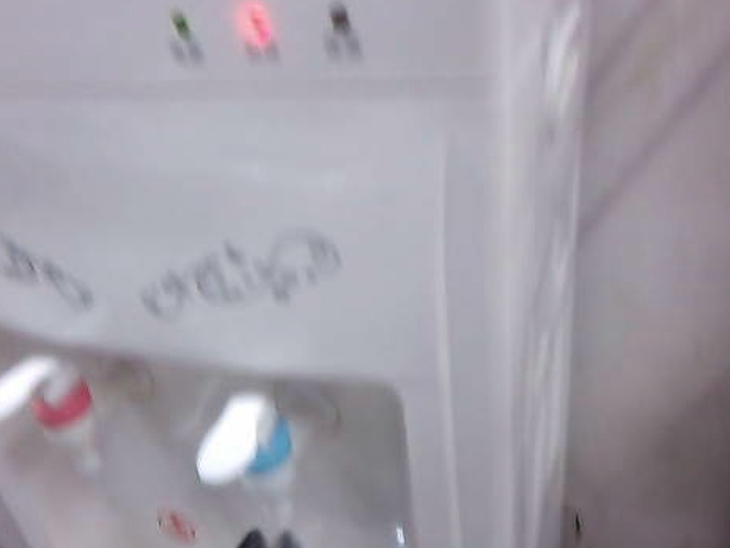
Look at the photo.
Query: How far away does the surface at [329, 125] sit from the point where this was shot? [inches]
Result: It's 8.1 inches away.
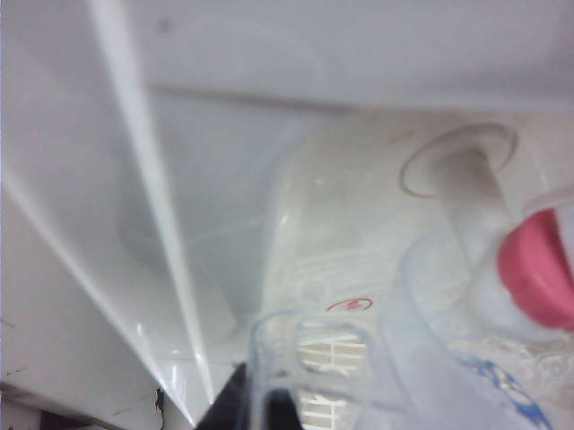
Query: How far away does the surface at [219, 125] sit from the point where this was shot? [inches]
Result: It's 4.3 inches away.
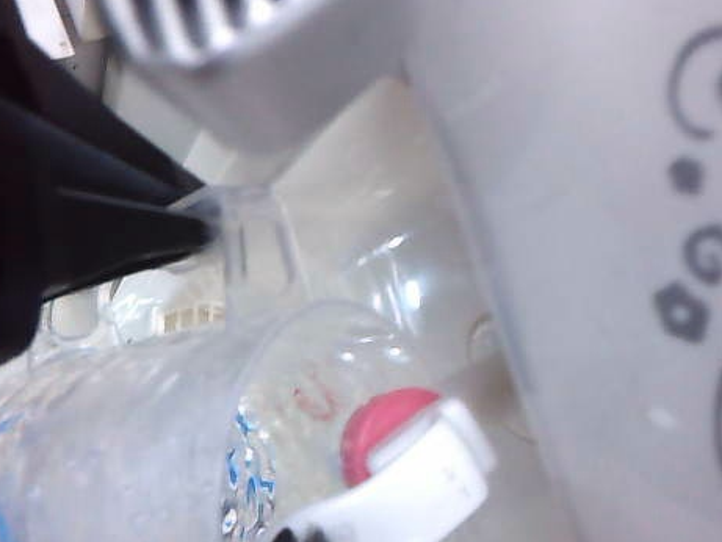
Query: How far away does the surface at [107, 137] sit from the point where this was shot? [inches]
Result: It's 5.0 inches away.
